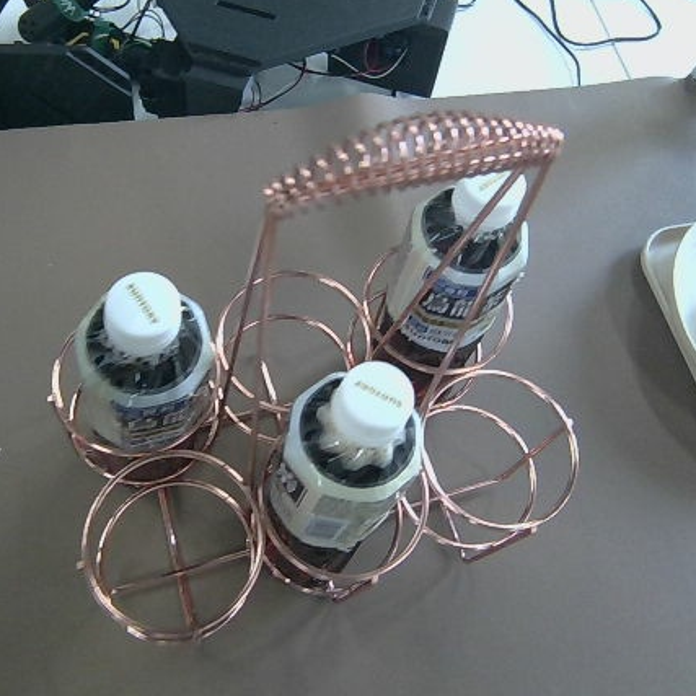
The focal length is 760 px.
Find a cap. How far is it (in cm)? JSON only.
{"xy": [142, 302], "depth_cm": 30.1}
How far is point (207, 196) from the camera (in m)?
0.589
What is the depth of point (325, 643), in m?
0.457
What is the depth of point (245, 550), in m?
0.476
